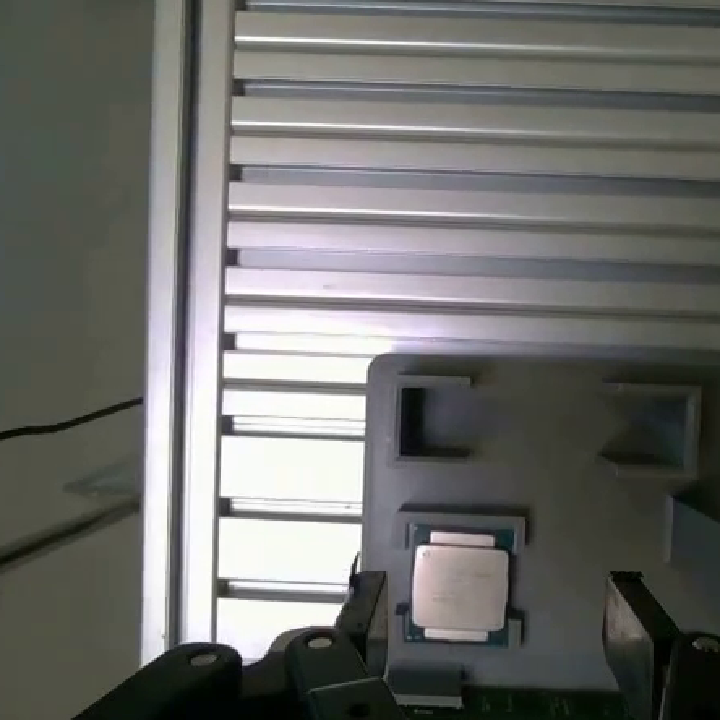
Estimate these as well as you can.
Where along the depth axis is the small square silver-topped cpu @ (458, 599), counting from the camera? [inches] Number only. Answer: 11.2
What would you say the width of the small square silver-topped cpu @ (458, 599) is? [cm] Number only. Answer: 4.3
